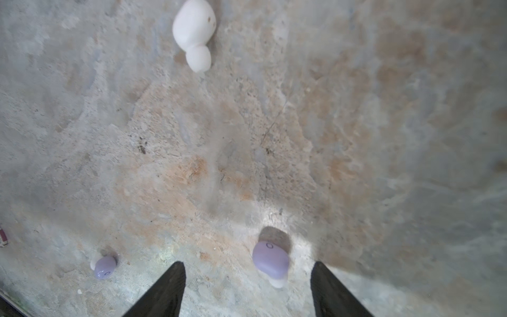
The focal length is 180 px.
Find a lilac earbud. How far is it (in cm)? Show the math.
Pixel: (270, 258)
Opposite edges: (262, 271), (285, 251)
Span in pixels = sqrt((285 - 262)^2 + (271 - 251)^2) = 30 px
True span: about 1.8 cm
Distance from the camera = focal length * true span / span in pixels = 180 * 1.8 / 30 = 10.8 cm
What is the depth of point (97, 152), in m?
0.139
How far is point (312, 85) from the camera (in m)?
0.081
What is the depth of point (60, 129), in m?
0.147
